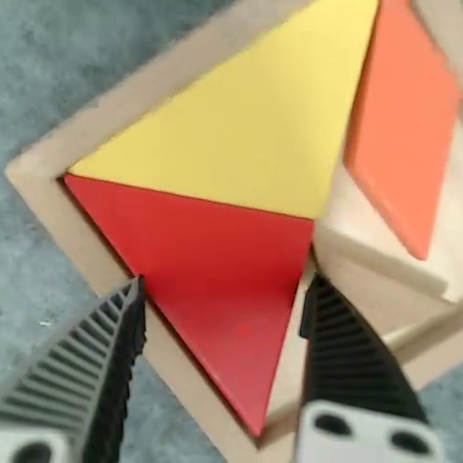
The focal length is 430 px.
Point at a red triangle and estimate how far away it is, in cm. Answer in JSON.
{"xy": [210, 261], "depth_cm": 12.1}
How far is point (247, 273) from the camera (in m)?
0.12
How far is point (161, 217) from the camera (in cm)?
11.7
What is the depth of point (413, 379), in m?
0.13
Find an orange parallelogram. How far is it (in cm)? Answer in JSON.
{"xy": [403, 126], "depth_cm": 11.5}
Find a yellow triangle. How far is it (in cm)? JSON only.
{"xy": [249, 145], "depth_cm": 11.4}
